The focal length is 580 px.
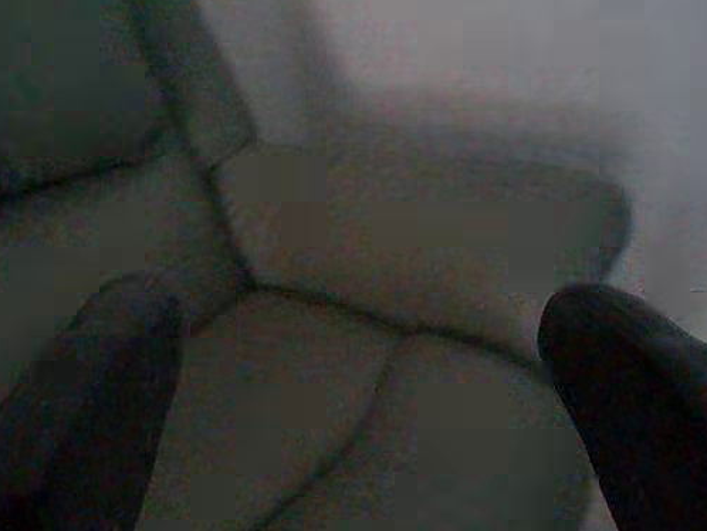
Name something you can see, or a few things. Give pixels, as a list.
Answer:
- sofa cushions (412, 243)

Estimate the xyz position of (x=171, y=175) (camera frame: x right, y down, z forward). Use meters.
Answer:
(-0.278, -0.137, 0.870)

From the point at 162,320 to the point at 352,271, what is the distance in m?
0.72

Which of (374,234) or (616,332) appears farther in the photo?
(374,234)

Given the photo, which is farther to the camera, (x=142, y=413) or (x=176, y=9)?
(x=176, y=9)

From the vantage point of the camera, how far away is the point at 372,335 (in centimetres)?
77.0

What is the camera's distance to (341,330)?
788mm

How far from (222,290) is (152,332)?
82.3 centimetres

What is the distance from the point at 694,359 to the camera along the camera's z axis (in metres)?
0.07

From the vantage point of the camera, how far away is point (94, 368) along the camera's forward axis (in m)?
0.07

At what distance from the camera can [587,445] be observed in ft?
0.29

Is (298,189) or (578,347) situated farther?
(298,189)

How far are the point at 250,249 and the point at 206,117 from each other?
230 millimetres

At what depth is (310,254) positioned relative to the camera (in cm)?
83.5

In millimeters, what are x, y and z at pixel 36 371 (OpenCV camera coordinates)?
(-39, 13, 70)

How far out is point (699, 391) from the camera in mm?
68

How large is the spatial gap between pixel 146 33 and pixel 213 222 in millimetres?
309

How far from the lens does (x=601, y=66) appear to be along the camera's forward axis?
0.93 metres
